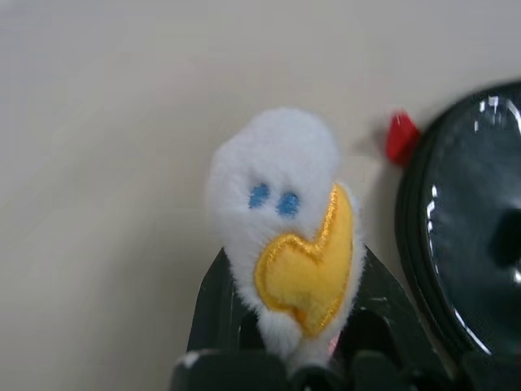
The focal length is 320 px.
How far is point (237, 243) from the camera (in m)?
0.066
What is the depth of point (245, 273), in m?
0.064
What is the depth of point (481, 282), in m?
0.125
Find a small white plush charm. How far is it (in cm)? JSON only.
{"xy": [285, 216], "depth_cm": 6.4}
